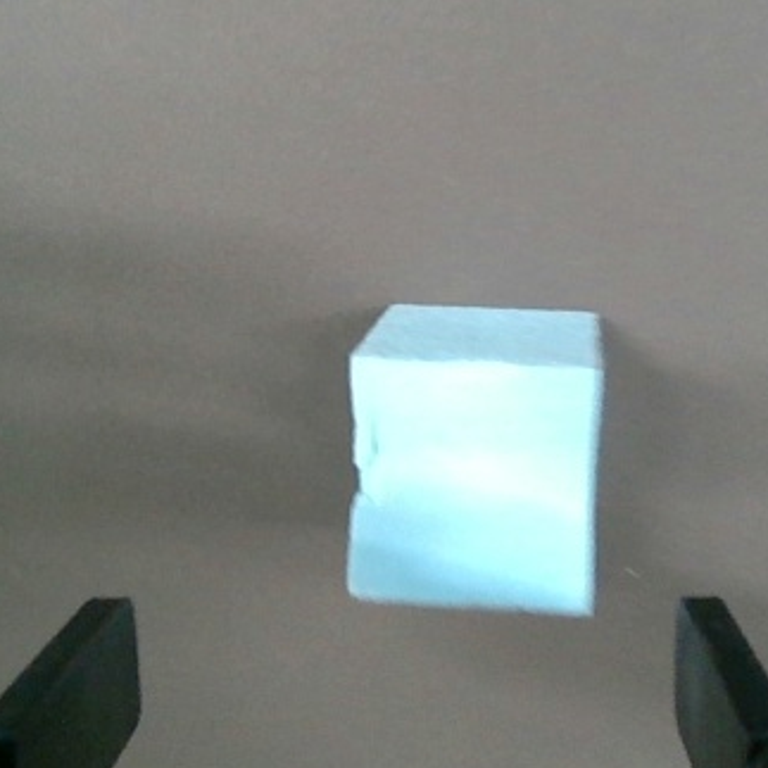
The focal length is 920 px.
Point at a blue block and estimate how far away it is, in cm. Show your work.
Position in the image: (476, 403)
Endpoints: (354, 454), (594, 463)
Span in the image = sqrt((594 - 354)^2 + (463 - 454)^2) = 240 px
Actual span: about 5.6 cm
Depth = focal length * actual span / span in the image = 920 * 5.6 / 240 = 21.5 cm
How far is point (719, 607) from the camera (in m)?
0.143
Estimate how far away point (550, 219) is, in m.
0.259
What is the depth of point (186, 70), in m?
0.259
